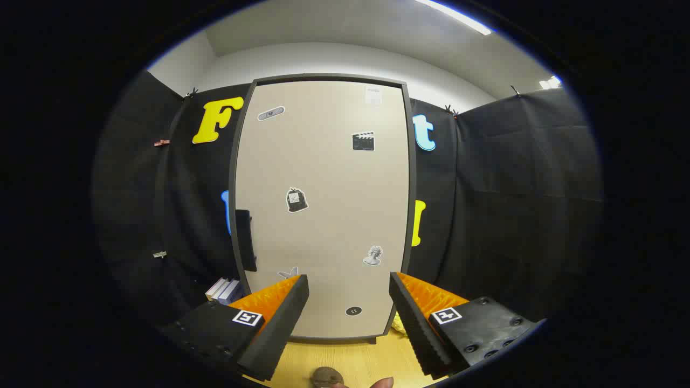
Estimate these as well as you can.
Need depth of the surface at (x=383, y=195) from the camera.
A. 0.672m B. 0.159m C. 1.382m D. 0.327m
D
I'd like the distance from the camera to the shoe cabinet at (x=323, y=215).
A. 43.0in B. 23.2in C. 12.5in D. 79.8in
C
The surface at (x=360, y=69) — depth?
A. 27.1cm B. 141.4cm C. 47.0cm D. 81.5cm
D
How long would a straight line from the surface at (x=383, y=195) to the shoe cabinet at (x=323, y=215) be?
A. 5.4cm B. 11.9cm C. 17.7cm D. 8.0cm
B
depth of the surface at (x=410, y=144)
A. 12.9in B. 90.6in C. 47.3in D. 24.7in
A
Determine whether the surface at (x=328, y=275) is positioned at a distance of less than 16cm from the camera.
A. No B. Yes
A
